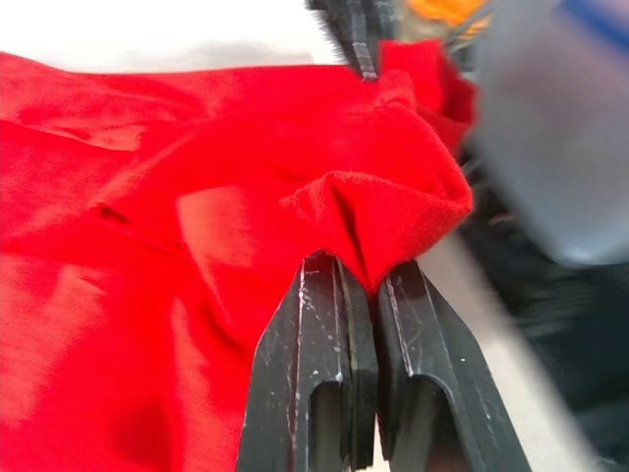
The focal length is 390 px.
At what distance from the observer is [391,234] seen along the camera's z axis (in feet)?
0.236

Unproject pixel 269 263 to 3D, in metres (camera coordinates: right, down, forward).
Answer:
(-0.012, 0.008, 0.107)

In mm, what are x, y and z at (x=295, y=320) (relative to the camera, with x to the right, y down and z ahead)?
(-3, 15, 66)

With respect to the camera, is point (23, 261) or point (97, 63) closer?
point (23, 261)

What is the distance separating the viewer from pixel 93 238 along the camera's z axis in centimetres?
14.6

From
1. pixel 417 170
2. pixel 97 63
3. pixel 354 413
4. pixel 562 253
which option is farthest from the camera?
pixel 97 63

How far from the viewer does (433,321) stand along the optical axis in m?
0.064

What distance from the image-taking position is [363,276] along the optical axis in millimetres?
72

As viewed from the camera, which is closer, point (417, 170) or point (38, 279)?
point (417, 170)

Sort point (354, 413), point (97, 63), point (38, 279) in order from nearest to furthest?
point (354, 413) → point (38, 279) → point (97, 63)

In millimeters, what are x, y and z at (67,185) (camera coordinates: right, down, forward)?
(-108, -21, 166)

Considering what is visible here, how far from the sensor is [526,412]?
0.492 feet

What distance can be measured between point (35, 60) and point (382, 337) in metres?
0.276

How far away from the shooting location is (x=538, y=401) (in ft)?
0.508

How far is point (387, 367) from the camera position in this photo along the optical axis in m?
0.061

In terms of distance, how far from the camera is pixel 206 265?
4.47 inches

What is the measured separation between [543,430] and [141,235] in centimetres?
17.0

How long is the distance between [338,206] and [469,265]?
0.499 ft

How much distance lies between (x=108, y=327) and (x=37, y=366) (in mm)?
23

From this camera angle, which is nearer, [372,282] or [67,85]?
[372,282]

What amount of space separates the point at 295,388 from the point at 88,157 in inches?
6.49

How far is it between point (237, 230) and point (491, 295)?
0.143 m

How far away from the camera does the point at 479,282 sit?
0.653 ft
